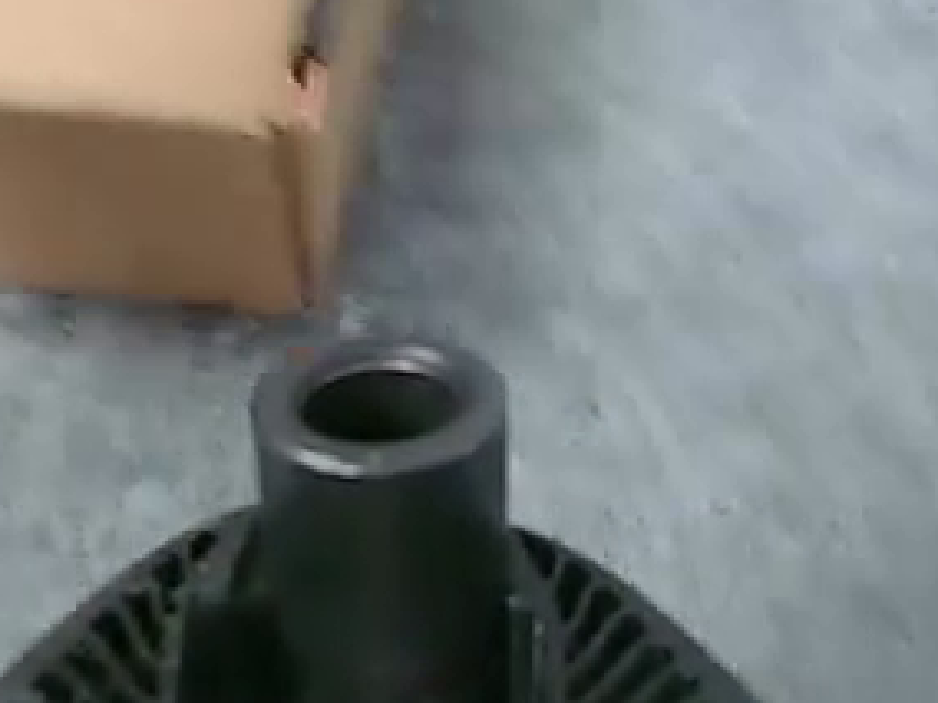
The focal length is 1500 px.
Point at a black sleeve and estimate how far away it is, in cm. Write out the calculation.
Pixel: (384, 542)
Edges: (252, 580), (510, 580)
Size in the image = 510 - 252 = 258 px
Physical size ~ 2.1 cm
Depth = focal length * physical size / size in the image = 1500 * 2.1 / 258 = 12.2 cm
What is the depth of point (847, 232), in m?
0.337
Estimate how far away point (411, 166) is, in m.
0.349
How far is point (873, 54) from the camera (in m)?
0.359
